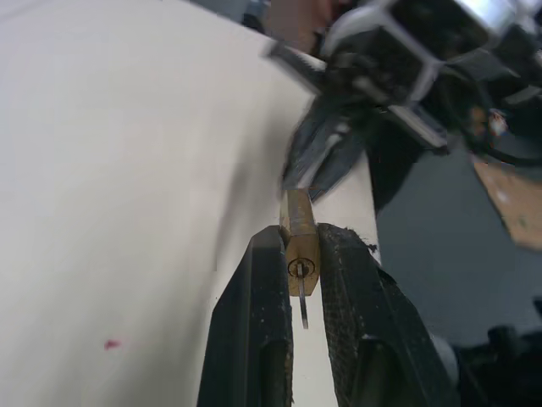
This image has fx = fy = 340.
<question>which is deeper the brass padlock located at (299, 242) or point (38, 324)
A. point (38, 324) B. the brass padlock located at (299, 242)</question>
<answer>A</answer>
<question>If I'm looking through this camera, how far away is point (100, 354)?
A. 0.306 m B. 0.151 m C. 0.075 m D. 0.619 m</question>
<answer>B</answer>
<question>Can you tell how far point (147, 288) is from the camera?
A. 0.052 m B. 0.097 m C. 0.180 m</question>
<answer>C</answer>
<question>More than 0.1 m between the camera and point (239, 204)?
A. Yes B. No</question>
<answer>A</answer>
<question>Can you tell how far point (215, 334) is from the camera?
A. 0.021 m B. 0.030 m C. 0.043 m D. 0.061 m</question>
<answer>D</answer>
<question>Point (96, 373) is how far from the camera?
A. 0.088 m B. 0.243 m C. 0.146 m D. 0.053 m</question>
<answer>C</answer>
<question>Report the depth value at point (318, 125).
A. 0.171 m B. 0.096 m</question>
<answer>A</answer>
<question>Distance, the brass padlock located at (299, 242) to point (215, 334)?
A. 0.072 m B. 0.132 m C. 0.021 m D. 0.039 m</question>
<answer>D</answer>
